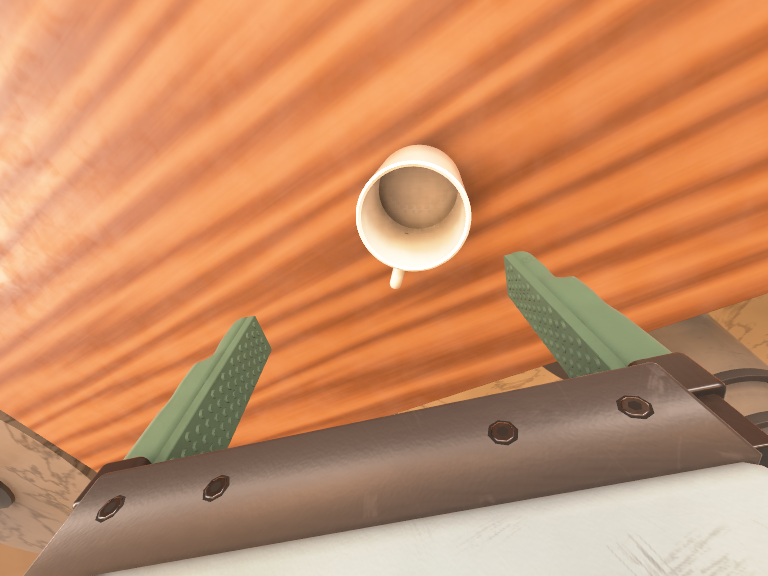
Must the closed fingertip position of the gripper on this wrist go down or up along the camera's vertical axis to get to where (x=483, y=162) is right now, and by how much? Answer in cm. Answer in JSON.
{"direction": "up", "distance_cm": 12.6}

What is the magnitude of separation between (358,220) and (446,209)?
0.113 m

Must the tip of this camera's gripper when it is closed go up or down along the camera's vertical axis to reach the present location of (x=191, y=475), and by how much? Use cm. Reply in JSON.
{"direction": "down", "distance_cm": 2.8}

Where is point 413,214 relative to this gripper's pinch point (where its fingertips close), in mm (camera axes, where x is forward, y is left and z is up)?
(199, -32, 83)

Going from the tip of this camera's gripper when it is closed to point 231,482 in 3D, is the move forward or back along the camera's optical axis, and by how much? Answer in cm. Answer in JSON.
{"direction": "back", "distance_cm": 9.2}

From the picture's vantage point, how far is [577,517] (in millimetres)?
42

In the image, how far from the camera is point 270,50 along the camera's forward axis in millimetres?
299

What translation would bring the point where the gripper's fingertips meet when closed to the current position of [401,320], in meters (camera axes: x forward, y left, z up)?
(0.278, -0.024, -0.033)

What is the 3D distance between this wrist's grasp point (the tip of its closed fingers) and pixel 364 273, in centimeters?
25.2

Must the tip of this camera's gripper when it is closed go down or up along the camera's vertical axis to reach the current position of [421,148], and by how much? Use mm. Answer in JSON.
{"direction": "up", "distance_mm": 129}

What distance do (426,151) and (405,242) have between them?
8.4 centimetres

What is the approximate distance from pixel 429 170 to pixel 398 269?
0.340ft

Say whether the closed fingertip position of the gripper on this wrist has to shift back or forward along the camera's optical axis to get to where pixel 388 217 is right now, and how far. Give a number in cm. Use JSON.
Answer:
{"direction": "forward", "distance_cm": 19.9}

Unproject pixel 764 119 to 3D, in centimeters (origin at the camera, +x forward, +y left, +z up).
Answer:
(27.7, -30.9, 13.7)

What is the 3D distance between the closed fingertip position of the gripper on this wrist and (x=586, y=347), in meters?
0.085

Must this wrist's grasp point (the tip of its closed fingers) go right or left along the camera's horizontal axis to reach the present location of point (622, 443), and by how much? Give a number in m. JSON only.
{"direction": "right", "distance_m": 0.036}

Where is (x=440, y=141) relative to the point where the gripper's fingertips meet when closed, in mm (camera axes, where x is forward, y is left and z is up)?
(165, -54, 144)

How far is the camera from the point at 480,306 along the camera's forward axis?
40.4cm

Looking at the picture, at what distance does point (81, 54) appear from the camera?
32.1 cm

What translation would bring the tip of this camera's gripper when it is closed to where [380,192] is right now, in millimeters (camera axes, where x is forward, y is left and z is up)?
(191, 2, 104)
